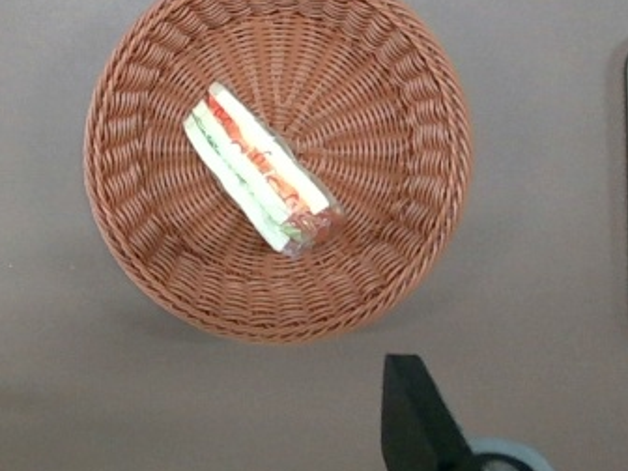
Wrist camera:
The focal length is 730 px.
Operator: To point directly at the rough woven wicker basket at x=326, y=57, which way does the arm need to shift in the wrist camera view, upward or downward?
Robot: Up
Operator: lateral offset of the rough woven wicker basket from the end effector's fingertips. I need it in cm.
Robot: Right by 9.2 cm
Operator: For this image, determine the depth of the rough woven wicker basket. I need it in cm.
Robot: 58.4 cm
